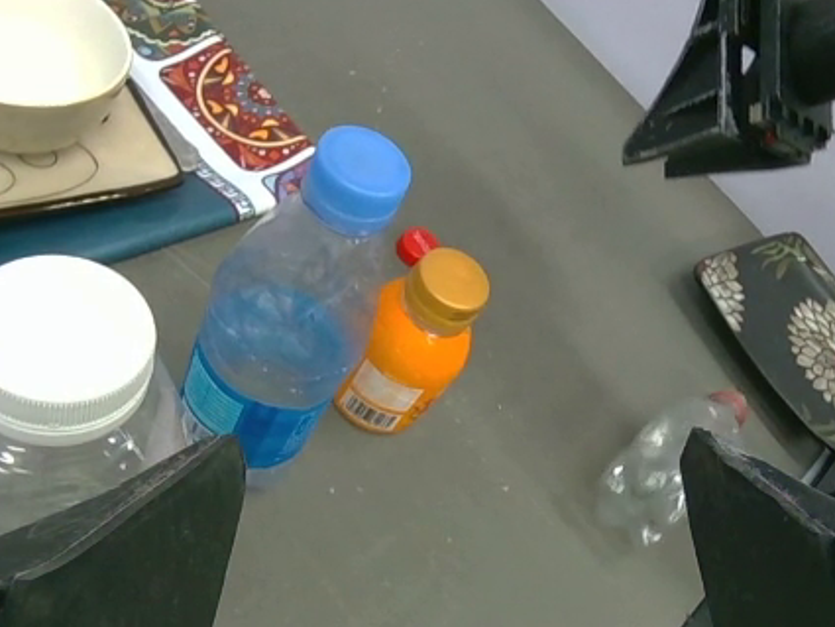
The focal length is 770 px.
Which one is more in the foreground, the blue cap at <358, 175> or the white cap at <54, 331>? Return JSON.
Answer: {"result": "white cap"}
From this photo, how wide is the blue cap at <358, 175>? In centimeters, please. Return JSON.
Answer: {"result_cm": 3.1}
